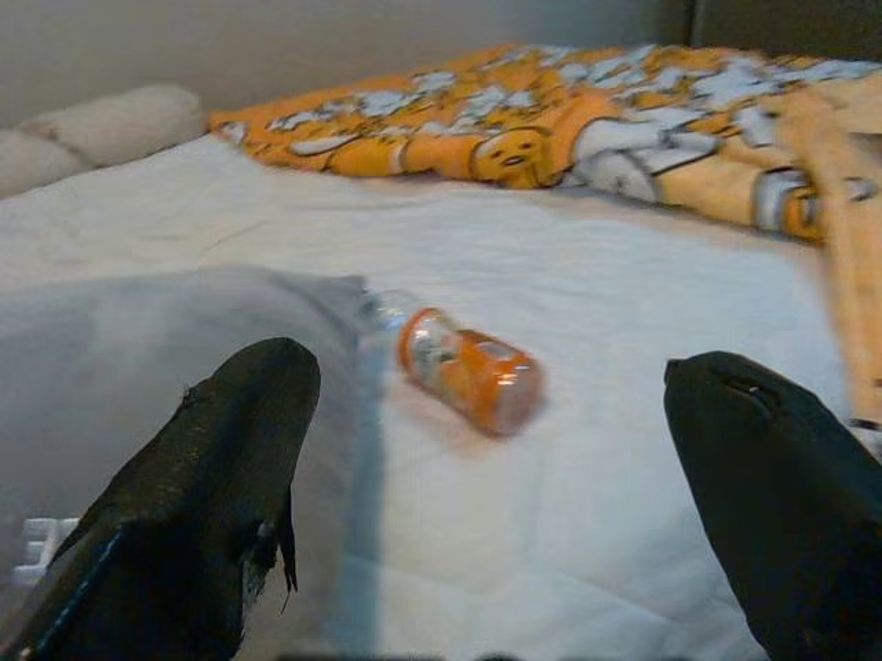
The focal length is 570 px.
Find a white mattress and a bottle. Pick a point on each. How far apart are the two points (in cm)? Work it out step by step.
White mattress: at (553, 543), depth ≈ 31.6 cm
Bottle: at (476, 372), depth ≈ 36.5 cm
Offset in the image plane ≈ 10.1 cm
Depth offset = 36.5 - 31.6 = 4.9 cm
Distance = sqrt(offset in the image plane^2 + depth offset^2) = sqrt(10.1^2 + 4.9^2) = 11.2 cm
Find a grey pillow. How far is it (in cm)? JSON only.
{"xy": [102, 357], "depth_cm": 25.8}
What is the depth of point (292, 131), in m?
1.025
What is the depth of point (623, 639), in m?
0.297
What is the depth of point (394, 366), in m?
0.428
